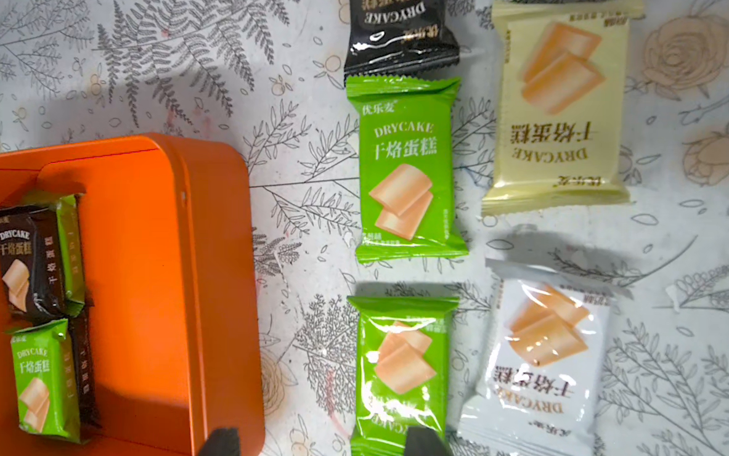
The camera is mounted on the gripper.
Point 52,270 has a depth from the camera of 24.8 cm.
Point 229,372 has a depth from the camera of 20.9 cm.
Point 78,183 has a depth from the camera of 26.5 cm.
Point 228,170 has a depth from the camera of 21.2 cm.
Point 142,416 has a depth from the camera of 26.5 cm.
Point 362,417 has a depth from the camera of 20.8 cm.
